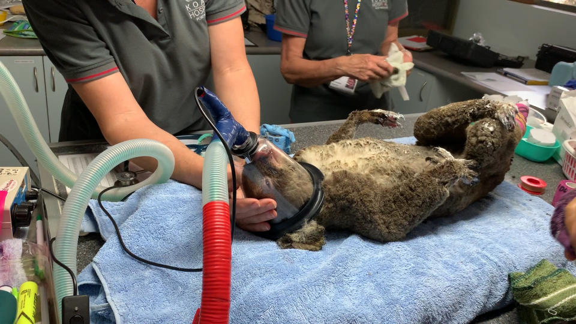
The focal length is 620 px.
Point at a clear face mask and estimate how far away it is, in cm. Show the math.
Position in the image: (276, 179)
Edge pixels: (251, 152), (302, 207)
Size in the image = √((302 - 251)² + (207 - 152)²) = 75 px
Physical size ≈ 12.9 cm
Distance = focal length · physical size / size in the image = 620 · 12.9 / 75 = 106.6 cm
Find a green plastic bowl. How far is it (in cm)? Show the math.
Position in the image: (534, 149)
Edge pixels: (518, 144), (553, 153)
Size in the image = √((553 - 518)² + (153 - 144)²) = 36 px
Physical size ≈ 8.9 cm
Distance = focal length · physical size / size in the image = 620 · 8.9 / 36 = 153.3 cm
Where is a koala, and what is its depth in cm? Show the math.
Position in the image: (396, 171)
Edge pixels: (247, 195), (523, 133)
Size in the image = √((523 - 247)² + (195 - 133)²) = 283 px
Physical size ≈ 54.3 cm
Distance = focal length · physical size / size in the image = 620 · 54.3 / 283 = 119.0 cm
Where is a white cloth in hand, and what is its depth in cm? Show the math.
Position in the image: (393, 78)
Edge pixels: (378, 98), (403, 53)
Size in the image = √((403 - 378)² + (98 - 53)²) = 51 px
Physical size ≈ 13.9 cm
Distance = focal length · physical size / size in the image = 620 · 13.9 / 51 = 169.0 cm
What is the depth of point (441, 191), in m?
1.123
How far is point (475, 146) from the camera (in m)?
1.201
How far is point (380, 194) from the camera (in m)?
1.140
